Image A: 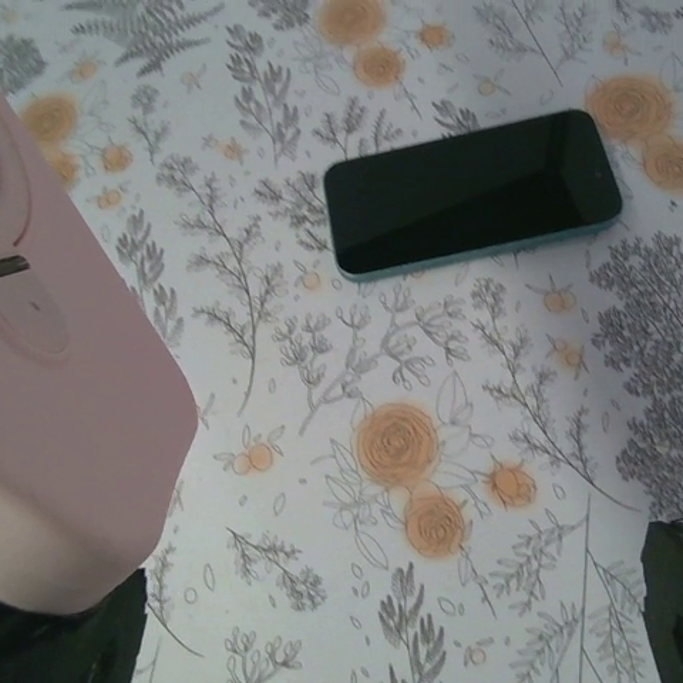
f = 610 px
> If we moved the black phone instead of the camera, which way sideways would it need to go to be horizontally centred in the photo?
Left.
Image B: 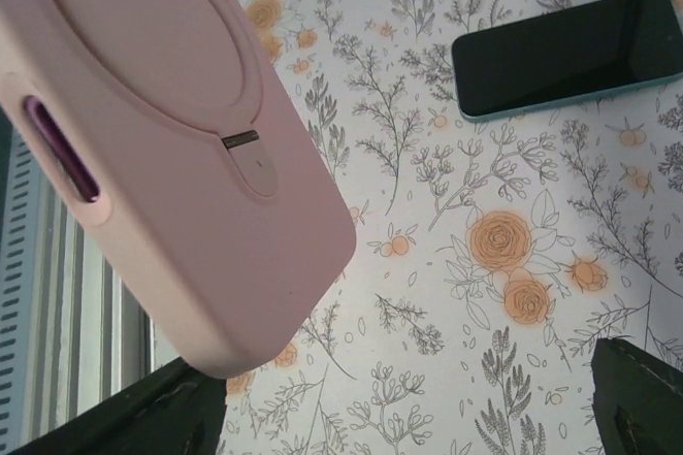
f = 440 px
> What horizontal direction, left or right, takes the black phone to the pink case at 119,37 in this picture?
Left.
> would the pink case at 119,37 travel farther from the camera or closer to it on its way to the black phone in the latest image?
Farther.
